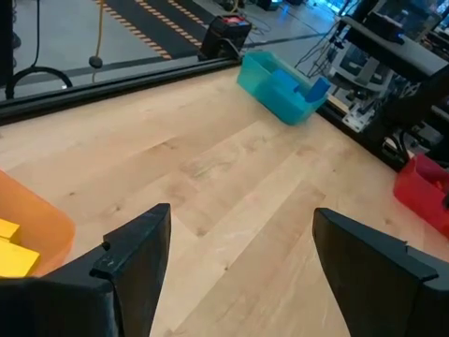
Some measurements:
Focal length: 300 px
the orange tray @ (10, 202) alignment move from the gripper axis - Left by 19.1 centimetres / down by 6.0 centimetres
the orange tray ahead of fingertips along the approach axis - 14.0 centimetres
